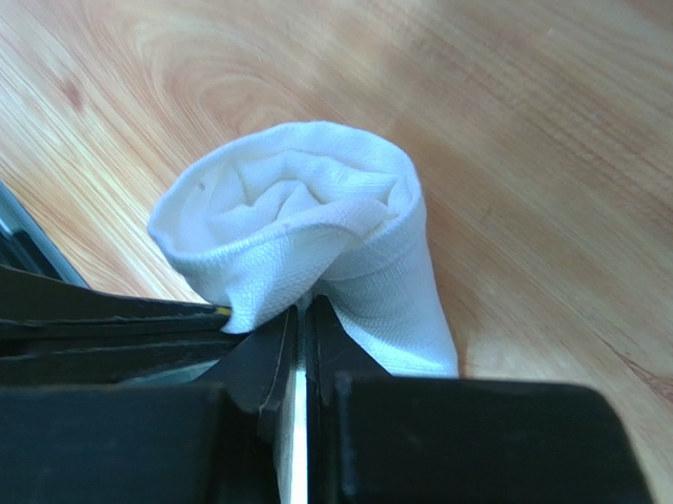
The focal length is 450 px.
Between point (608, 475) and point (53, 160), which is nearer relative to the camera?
point (608, 475)

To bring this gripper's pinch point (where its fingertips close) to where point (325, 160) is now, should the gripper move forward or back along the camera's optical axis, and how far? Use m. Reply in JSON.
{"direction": "back", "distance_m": 0.029}

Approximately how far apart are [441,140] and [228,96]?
0.265 ft

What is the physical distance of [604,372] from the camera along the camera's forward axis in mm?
128

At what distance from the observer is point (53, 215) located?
0.272 m

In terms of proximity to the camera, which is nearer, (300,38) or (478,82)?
(478,82)

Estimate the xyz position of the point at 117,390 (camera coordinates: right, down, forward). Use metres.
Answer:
(-0.017, 0.010, 0.033)

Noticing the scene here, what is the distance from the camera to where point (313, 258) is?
0.104 meters

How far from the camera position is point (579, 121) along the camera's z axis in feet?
0.361

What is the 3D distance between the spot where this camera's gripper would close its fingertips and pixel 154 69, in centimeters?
11.4

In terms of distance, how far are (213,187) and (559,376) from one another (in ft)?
0.364

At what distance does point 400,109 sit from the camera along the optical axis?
0.131 metres

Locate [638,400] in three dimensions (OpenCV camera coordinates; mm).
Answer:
(80, 39, 126)

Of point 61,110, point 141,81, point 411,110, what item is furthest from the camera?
point 61,110

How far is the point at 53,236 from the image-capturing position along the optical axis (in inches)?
11.11

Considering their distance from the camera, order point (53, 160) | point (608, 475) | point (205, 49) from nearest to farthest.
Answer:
point (608, 475) < point (205, 49) < point (53, 160)

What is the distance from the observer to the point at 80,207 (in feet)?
0.816

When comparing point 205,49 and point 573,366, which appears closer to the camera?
point 573,366

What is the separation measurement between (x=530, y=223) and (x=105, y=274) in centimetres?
23.5

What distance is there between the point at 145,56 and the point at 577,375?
19.1cm

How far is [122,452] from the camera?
0.099 ft

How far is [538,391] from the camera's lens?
35mm

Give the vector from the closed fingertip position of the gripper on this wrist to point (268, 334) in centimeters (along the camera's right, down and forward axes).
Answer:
(-0.3, 0.3, -4.5)

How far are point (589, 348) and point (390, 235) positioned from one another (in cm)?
6.6

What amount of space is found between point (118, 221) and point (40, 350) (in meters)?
0.173

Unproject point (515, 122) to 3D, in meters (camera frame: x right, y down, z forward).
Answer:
(0.045, -0.033, 0.117)

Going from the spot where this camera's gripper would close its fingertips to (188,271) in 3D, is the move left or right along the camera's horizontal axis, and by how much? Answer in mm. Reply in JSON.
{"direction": "left", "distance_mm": 21}
